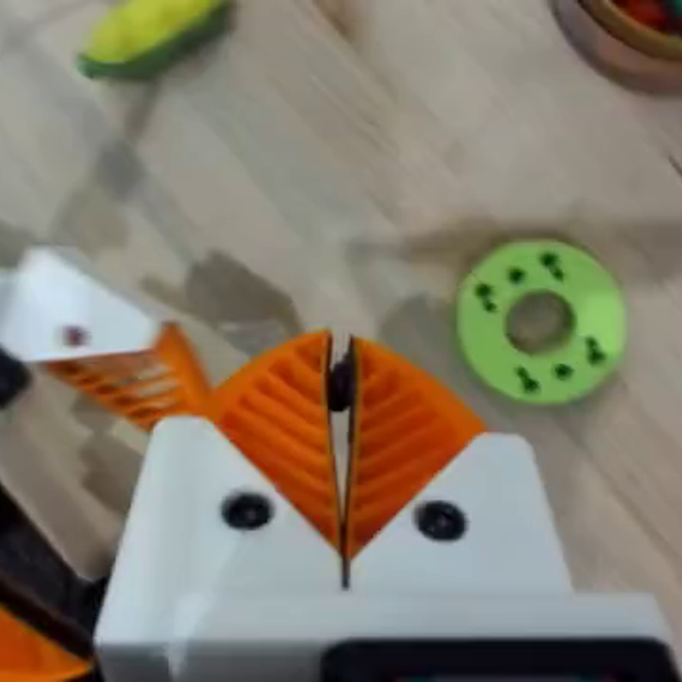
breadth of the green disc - 8.9 cm.
